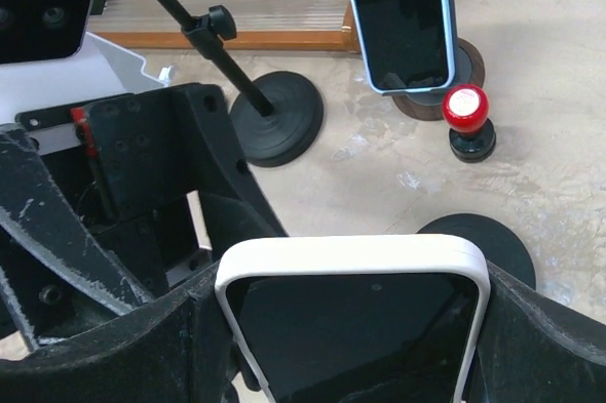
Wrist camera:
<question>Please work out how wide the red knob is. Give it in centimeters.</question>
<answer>approximately 3.4 cm</answer>
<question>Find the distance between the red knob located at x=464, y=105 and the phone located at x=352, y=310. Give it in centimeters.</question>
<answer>approximately 26.4 cm</answer>
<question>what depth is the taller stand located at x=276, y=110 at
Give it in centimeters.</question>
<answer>approximately 47.3 cm</answer>
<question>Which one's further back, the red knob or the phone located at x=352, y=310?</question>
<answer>the red knob</answer>
